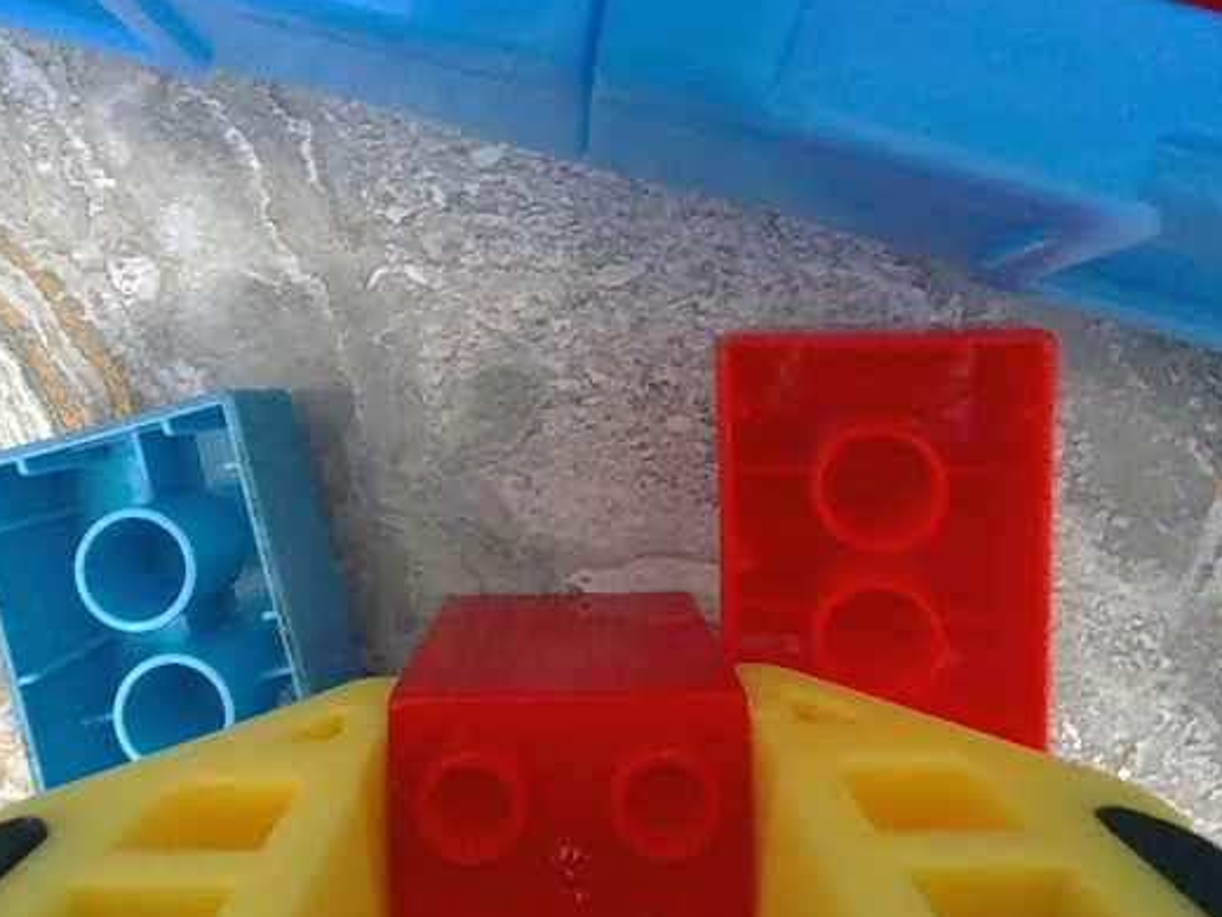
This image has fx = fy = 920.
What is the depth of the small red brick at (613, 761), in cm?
7.9
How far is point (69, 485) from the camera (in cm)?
10.7
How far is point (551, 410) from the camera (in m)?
0.12
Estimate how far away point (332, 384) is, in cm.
11.9
